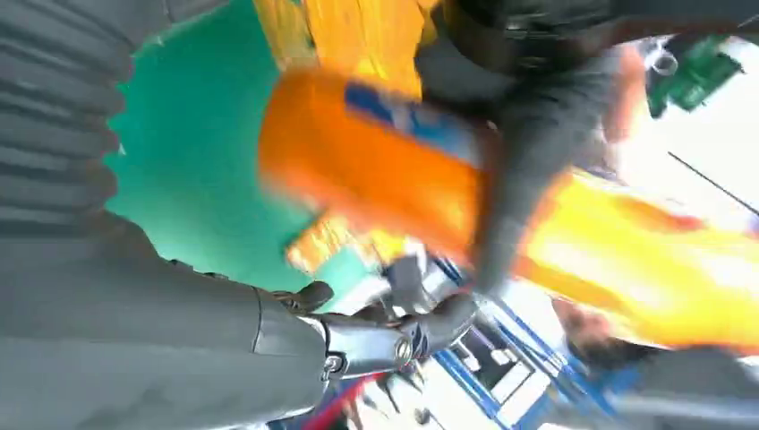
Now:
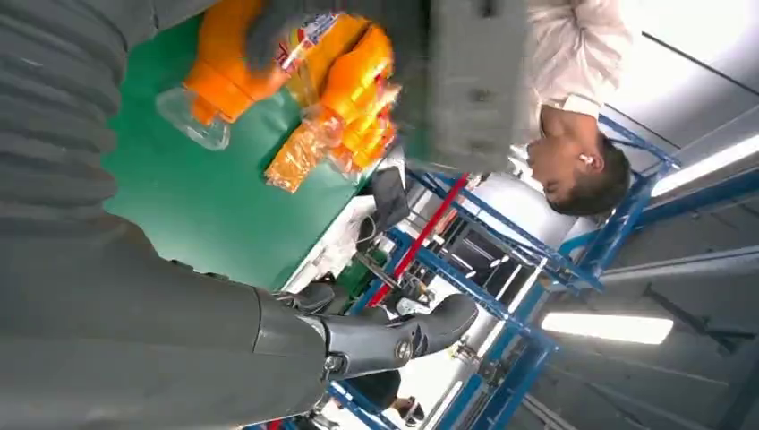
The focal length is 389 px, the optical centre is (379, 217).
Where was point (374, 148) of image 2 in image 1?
[400, 242]
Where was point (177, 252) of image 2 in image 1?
hidden
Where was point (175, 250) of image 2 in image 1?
hidden
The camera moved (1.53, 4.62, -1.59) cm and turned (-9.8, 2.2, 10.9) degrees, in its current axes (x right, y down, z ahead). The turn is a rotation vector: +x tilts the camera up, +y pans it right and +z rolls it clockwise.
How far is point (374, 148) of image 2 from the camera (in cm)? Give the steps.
Match in image 1: (400, 242)
Lens distortion: small
Corrected for the turn = (400, 242) rotated by (9.8, -2.2, -10.9) degrees = (383, 173)
Disparity in y = 173 - 148 = 25 px
Pixels from centre = 173 - 217 = -44 px
Depth = (focal length * move down - pixels from centre * move ahead) / disparity = (389 * 4.62 - (-44) * (-1.59)) / 25 = (1797.18 - 69.96) / 25 = 1727.22 / 25 = 69.1 cm
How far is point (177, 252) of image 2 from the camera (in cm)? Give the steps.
Match in image 1: hidden, so can't triangulate
Depth: about 51.7 cm
